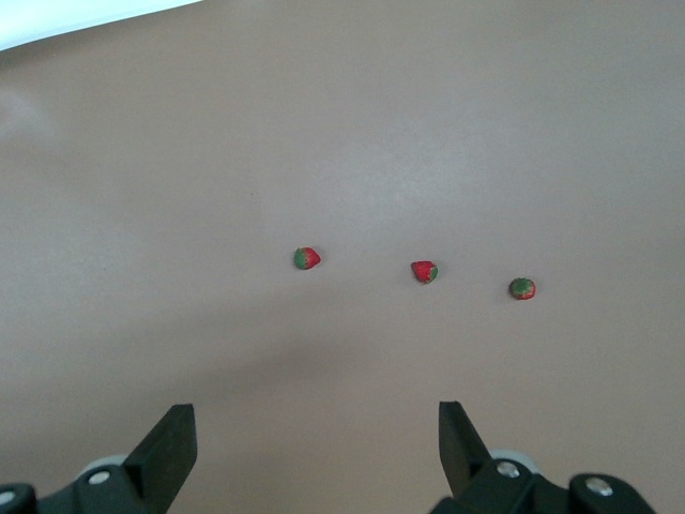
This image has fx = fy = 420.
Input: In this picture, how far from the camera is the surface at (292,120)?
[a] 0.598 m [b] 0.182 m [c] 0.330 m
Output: a
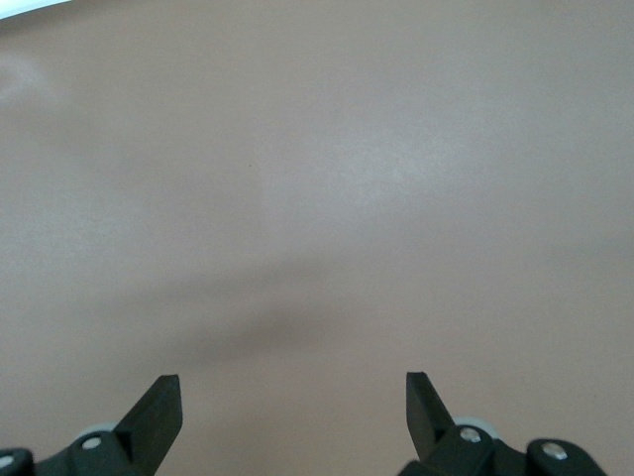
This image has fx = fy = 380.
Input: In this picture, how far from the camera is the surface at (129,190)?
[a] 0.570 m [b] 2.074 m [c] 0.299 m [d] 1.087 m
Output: a
